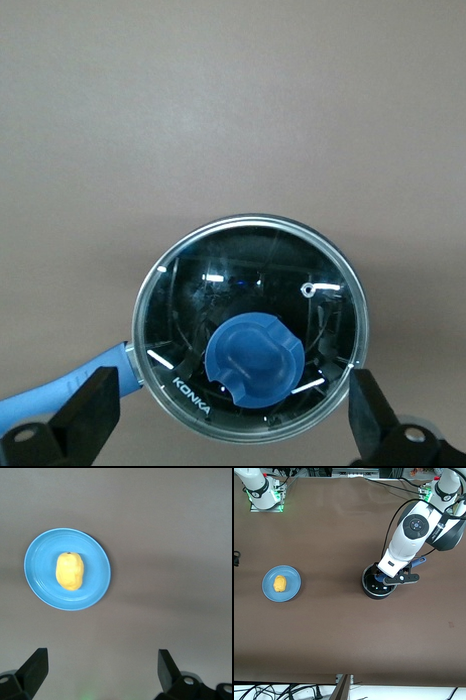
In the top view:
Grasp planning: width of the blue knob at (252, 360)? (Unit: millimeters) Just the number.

61

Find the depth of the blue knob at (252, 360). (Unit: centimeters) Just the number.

24.3

